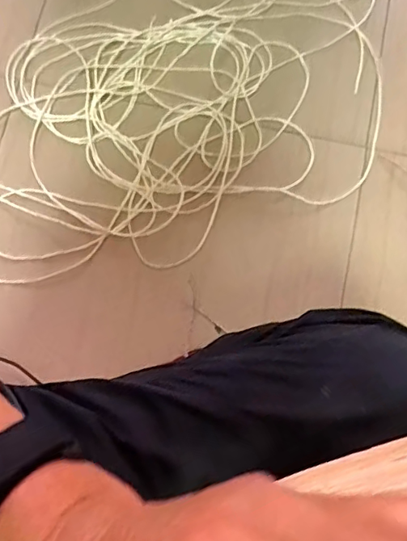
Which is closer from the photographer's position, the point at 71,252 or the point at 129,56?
the point at 71,252

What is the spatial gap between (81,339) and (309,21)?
67.3 cm

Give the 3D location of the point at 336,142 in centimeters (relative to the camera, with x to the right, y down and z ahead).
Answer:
(22.1, -21.4, 88.5)

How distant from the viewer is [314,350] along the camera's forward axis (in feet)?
1.250

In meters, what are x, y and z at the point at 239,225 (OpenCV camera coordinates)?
(0.057, -0.072, 0.845)

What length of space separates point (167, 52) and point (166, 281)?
40.2cm

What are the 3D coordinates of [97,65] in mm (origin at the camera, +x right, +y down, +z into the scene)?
(-179, -346, 884)

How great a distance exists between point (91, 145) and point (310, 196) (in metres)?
0.366

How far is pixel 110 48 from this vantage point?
90.7 centimetres

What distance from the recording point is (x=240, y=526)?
13.4 cm

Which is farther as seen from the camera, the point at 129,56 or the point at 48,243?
the point at 129,56

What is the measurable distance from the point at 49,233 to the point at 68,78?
27.3 cm

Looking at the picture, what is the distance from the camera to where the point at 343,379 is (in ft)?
1.175

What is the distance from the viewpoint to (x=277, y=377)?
362mm

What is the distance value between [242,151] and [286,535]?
778 millimetres

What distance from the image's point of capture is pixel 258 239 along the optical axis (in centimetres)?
84.5

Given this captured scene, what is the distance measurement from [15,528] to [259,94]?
82.9 cm

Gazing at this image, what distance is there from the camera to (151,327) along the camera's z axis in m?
0.825

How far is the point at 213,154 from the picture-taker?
863 mm

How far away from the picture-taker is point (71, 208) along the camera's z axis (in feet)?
2.755
